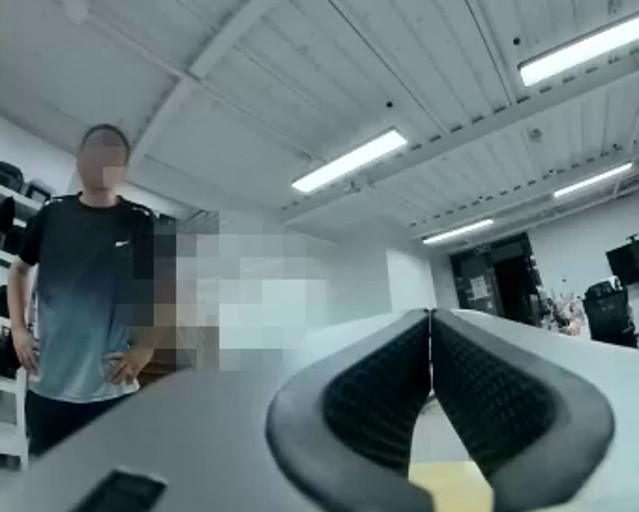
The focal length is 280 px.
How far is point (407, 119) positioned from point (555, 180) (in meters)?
2.761

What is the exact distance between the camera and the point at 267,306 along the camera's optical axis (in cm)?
550.0

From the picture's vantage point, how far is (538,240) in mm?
4092

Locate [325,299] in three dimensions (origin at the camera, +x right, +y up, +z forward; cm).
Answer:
(8.3, -71.4, 497.2)

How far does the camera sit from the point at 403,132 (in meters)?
2.470

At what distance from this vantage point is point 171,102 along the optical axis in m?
2.048

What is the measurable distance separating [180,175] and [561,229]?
5903mm

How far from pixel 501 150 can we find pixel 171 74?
11.141 ft

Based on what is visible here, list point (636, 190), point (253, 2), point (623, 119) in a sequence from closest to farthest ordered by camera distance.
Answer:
point (253, 2) < point (623, 119) < point (636, 190)

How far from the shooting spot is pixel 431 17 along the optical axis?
1297mm

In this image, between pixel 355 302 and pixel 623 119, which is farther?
pixel 355 302

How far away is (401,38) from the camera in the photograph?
4.893 feet

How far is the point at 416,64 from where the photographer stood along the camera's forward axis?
1692mm

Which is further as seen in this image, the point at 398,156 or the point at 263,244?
the point at 263,244

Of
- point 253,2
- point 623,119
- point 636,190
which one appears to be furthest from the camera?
point 636,190

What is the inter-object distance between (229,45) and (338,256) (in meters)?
3.749

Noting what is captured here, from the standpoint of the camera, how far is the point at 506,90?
1.772 metres

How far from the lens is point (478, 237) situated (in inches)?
183.33

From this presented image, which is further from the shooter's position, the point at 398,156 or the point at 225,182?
the point at 225,182

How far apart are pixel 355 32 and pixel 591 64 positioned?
212.9 centimetres

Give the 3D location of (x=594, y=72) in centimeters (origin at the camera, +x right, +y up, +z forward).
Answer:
(232.8, 152.8, 130.3)

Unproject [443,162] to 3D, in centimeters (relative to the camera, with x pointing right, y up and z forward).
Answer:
(140.2, 106.6, 294.5)

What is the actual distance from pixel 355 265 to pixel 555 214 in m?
3.597
